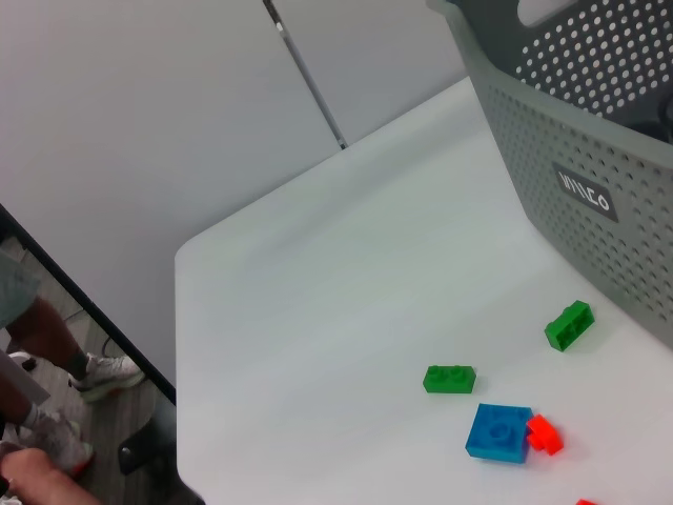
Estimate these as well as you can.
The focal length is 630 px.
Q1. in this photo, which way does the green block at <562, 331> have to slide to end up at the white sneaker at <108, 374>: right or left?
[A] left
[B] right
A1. A

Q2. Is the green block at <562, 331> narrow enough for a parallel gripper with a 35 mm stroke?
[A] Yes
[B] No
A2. A

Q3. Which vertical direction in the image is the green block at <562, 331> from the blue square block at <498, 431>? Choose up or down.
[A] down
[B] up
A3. B

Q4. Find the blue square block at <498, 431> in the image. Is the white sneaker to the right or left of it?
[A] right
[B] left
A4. B

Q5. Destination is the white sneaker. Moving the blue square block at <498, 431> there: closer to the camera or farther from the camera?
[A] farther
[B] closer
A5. A

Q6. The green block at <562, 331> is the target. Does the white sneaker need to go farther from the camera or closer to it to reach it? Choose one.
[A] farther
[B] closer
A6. B

